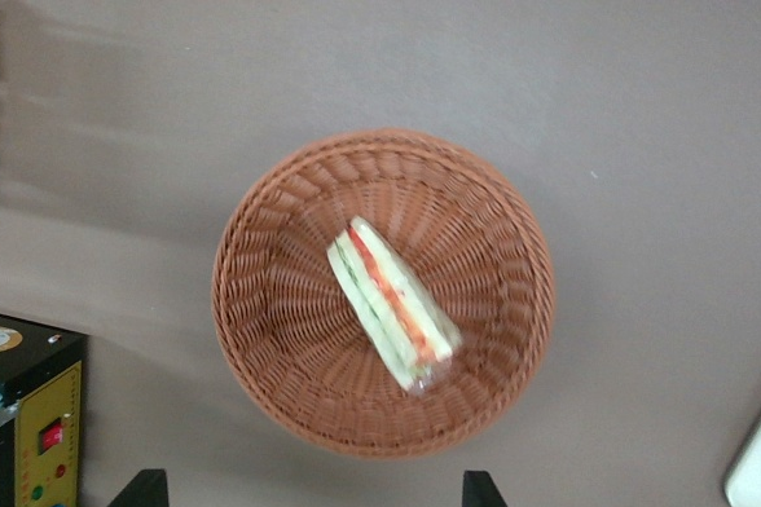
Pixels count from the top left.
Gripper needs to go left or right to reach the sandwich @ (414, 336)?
Right
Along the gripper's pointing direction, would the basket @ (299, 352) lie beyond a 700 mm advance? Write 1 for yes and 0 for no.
0
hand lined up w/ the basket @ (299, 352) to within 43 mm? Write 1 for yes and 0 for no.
0
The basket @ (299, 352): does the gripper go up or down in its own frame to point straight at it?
Down
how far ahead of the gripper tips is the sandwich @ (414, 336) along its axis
20.7 cm
